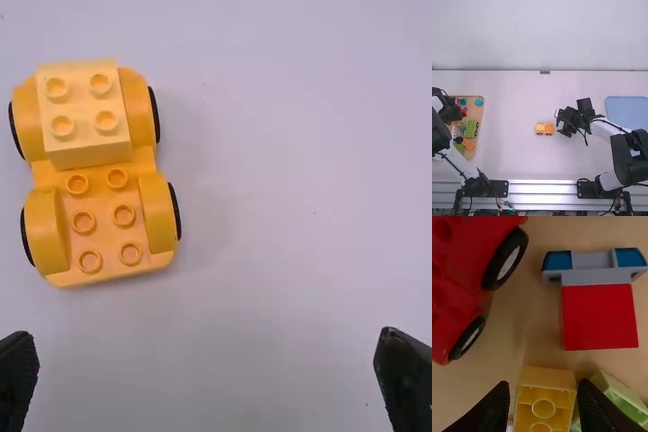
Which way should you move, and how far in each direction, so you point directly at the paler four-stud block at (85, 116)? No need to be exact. 2 inches left / 2 inches up
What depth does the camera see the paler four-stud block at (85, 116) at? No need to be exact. 5 inches
